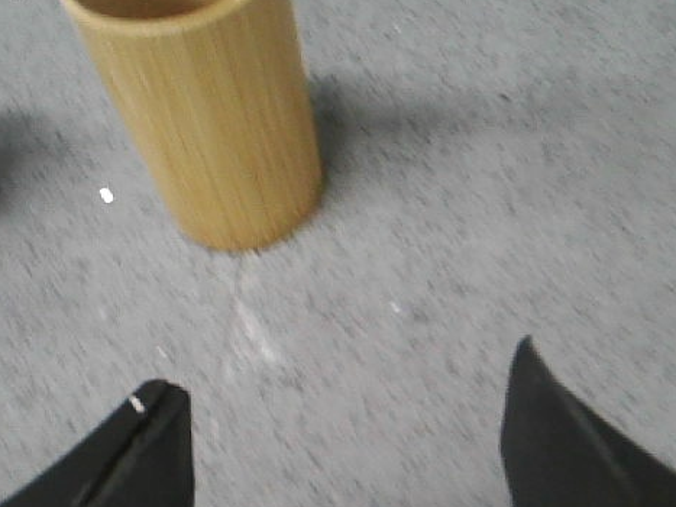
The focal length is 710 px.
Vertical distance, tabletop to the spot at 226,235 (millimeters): 18
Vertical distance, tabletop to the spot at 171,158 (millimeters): 69
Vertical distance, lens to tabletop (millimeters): 277
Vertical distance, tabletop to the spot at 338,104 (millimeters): 0
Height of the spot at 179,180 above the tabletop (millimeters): 55
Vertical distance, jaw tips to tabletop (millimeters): 164
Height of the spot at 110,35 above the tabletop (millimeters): 130
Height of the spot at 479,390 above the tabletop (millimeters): 0
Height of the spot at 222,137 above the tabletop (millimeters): 80
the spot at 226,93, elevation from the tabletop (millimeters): 99
